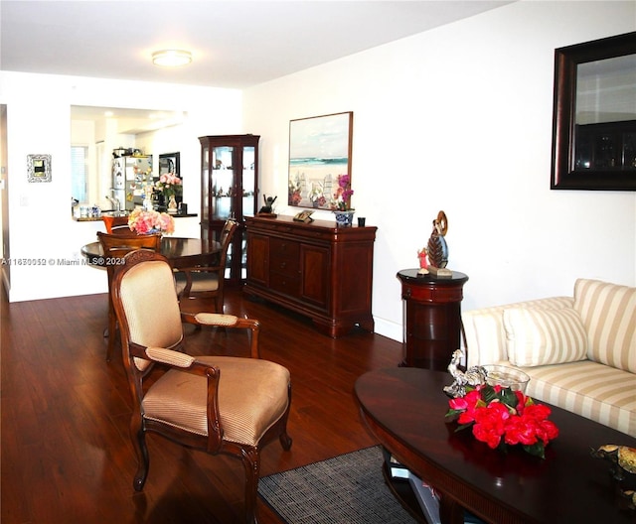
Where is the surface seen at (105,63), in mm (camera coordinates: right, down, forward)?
(-2121, -1992, 5680)

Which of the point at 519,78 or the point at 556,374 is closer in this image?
the point at 556,374

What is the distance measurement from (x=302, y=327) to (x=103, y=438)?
255cm

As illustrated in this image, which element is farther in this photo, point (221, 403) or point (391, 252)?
point (391, 252)

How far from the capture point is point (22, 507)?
235 centimetres

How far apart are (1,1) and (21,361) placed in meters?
2.51

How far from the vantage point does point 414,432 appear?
1.98 metres

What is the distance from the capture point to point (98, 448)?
2.88 m

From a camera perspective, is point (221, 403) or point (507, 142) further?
point (507, 142)

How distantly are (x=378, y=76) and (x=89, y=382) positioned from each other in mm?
3387

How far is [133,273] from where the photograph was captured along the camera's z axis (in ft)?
8.25

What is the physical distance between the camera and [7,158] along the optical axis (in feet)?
20.2

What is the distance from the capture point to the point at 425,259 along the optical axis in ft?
13.3

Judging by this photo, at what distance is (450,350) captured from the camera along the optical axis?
391 cm

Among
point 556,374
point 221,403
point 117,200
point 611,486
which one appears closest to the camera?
point 611,486

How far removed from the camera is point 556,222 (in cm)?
351

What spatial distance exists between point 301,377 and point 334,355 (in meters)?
0.56

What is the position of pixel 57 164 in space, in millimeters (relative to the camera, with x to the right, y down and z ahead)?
(-2938, -1103, 6398)

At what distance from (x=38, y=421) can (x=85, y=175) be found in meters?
9.94

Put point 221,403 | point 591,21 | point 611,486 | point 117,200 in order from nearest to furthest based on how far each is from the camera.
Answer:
point 611,486 → point 221,403 → point 591,21 → point 117,200

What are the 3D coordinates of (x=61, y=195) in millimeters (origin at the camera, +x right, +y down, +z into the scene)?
(-2915, -761, 6445)

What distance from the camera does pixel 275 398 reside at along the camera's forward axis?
2.45 m

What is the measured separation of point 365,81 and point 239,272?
9.78 ft
